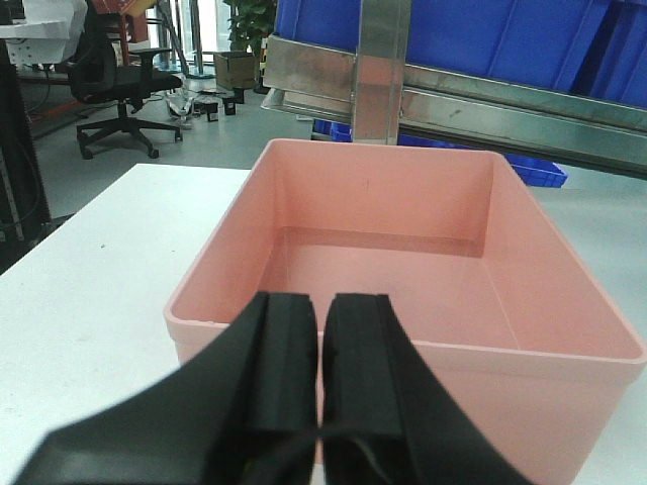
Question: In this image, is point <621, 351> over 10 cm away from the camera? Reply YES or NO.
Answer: YES.

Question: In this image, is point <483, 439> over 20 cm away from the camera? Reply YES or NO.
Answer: NO.

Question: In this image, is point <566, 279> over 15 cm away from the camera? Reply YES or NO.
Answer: YES.

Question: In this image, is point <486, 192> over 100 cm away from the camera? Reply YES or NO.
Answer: NO.

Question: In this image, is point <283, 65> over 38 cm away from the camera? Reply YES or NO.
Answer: YES.

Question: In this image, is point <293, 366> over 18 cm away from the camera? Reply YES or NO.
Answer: NO.

